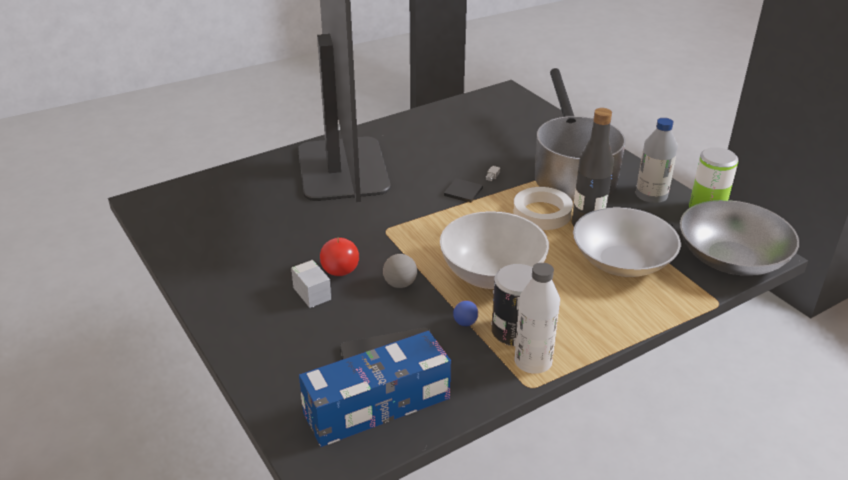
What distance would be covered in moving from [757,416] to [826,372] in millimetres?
310

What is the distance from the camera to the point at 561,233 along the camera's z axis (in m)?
1.555

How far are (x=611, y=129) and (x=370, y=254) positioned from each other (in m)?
0.559

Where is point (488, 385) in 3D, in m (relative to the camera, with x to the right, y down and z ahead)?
(0.094, 0.213, 1.248)

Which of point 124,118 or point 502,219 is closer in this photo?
point 502,219

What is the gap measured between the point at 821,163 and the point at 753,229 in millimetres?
1129

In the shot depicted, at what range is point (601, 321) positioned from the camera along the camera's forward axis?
1.361m

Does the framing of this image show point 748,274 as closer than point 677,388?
Yes

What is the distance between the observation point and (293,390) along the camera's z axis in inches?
48.81

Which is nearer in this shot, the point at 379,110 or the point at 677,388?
the point at 677,388

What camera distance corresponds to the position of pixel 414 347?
120.0 centimetres

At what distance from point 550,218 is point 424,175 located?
29.7cm

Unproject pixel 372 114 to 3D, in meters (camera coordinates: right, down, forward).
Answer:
(-0.231, -0.562, 3.815)

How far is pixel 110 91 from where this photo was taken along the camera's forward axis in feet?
12.966

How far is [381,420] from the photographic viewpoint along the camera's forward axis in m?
1.183

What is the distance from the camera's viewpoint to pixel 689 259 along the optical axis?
4.900 ft

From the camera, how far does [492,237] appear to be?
4.937 feet

